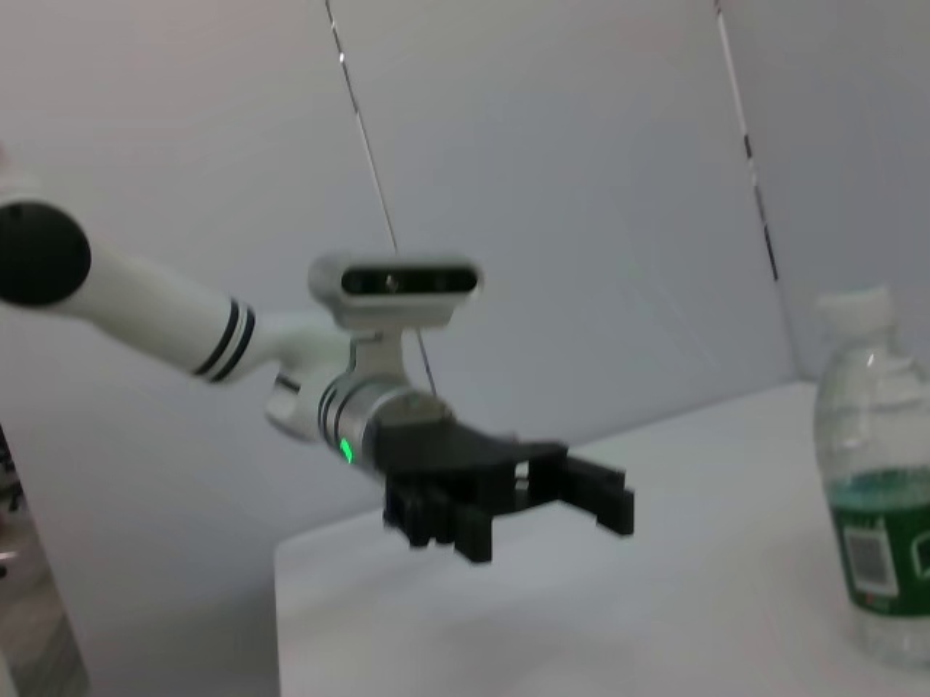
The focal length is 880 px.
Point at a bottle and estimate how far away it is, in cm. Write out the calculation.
Pixel: (881, 494)
Opposite edges: (871, 288), (871, 655)
Size in the image = 655 - 288 = 367 px
Real size ≈ 17.5 cm
Distance from the camera = focal length × real size / size in the image = 880 × 17.5 / 367 = 42.0 cm
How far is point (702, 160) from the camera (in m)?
0.950
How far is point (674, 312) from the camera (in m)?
0.960
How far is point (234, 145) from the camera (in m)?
0.843
